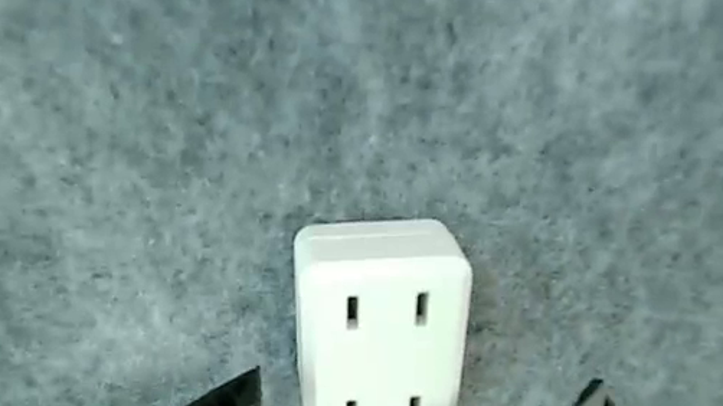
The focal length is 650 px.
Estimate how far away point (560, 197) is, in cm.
12.5
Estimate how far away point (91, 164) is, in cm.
11.2
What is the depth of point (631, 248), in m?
0.132
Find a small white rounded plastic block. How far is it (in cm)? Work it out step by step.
Location: (383, 288)
Edge pixels: (299, 355), (463, 349)
Size in the image = sqrt((463 - 299)^2 + (355 - 349)^2) = 164 px
Real size: about 2.9 cm
Distance = focal length * real size / size in the image = 650 * 2.9 / 164 = 11.5 cm
